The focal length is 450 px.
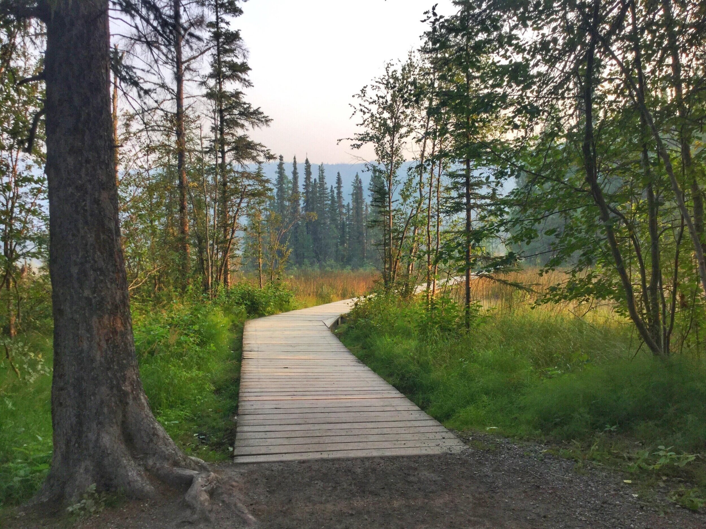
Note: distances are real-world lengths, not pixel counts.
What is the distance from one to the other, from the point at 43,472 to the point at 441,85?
751cm

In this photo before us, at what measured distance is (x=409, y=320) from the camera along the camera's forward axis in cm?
852

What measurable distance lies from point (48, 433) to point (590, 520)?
4.06 meters

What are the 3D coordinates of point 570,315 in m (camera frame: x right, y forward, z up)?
(4.09, 8.49, -0.95)

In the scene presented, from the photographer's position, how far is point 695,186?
4.11 m

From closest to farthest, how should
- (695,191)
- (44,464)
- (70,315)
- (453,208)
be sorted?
(70,315) < (44,464) < (695,191) < (453,208)

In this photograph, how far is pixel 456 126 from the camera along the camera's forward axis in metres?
4.50

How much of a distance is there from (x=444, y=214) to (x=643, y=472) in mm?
5974

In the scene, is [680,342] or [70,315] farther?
[680,342]

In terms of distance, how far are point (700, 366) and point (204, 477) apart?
418 cm

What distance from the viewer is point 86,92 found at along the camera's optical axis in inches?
103

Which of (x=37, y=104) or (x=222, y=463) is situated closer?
(x=222, y=463)

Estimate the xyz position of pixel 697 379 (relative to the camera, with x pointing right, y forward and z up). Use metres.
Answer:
(2.90, 3.81, -0.97)

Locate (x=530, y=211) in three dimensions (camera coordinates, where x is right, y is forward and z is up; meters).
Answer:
(1.87, 4.77, 0.56)

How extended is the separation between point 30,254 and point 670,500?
5869mm

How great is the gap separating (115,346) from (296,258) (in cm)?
4919

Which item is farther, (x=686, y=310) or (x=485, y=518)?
(x=686, y=310)

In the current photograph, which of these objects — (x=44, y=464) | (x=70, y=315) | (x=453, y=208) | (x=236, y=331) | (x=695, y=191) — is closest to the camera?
(x=70, y=315)

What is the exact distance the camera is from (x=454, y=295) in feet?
34.9

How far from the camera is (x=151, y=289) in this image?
31.5 ft

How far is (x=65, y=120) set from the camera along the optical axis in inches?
102

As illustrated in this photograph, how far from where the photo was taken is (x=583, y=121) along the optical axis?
14.5ft

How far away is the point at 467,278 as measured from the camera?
733 centimetres
